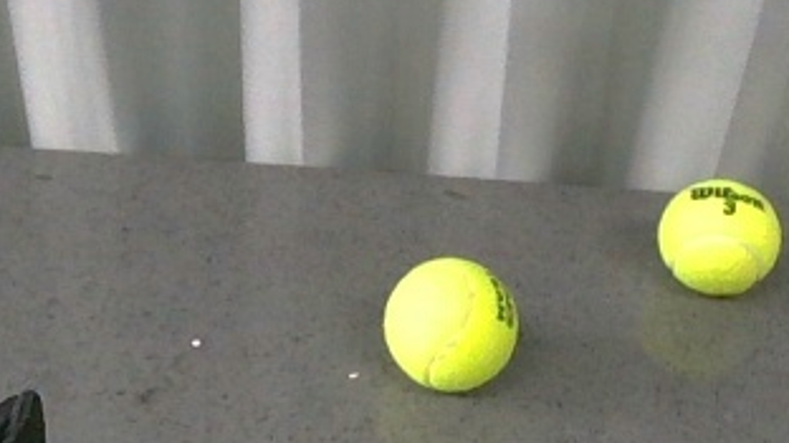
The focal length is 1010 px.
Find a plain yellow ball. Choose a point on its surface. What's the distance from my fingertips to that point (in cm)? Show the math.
Where the fingertips would meet: at (446, 437), depth ≈ 10.2 cm
Plain yellow ball: at (721, 224), depth ≈ 58.0 cm
Forward = object depth - fingertip depth = 58.0 - 10.2 = 47.8 cm
Right of the fingertips ≈ 20.0 cm
Down from the fingertips ≈ -2.2 cm
Distance = √(forward² + right² + down²) = √(47.8² + 20.0² + (-2.2)²) = 51.9 cm
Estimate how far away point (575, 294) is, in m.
0.605
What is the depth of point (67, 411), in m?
0.494
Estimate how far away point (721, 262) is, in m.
0.581
